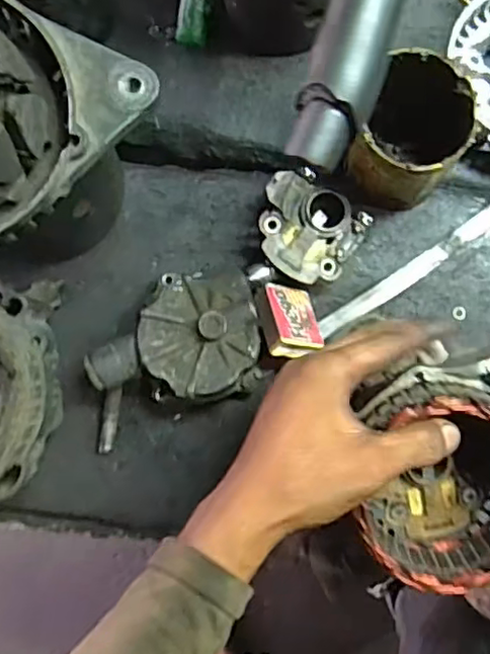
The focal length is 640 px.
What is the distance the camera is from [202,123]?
498mm

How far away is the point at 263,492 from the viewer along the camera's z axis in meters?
0.333

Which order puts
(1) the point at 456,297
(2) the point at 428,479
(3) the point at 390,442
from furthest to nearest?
(1) the point at 456,297, (2) the point at 428,479, (3) the point at 390,442

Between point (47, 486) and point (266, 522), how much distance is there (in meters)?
0.223

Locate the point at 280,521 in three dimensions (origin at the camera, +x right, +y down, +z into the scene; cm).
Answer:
(2.0, 9.8, 32.8)

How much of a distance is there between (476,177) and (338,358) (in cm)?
22.2

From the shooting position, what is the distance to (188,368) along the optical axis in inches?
17.25

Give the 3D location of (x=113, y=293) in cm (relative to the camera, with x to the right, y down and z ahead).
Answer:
(-9.4, -2.6, 50.9)

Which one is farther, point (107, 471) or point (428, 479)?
point (107, 471)

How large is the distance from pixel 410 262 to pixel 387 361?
0.139 meters

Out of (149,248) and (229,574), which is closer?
(229,574)

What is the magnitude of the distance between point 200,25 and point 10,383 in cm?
29.7

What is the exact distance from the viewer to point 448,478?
0.421 m

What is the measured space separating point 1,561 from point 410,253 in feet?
3.780

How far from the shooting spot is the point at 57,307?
0.501 m

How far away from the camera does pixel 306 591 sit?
3.915ft

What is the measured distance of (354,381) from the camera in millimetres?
354

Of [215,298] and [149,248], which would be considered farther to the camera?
[149,248]

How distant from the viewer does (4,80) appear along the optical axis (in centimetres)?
31.0

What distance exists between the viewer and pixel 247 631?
4.036ft

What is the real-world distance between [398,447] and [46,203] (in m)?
0.215

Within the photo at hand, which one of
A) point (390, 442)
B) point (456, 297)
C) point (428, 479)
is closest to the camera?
point (390, 442)

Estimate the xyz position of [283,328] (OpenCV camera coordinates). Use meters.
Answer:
(0.029, 0.001, 0.446)
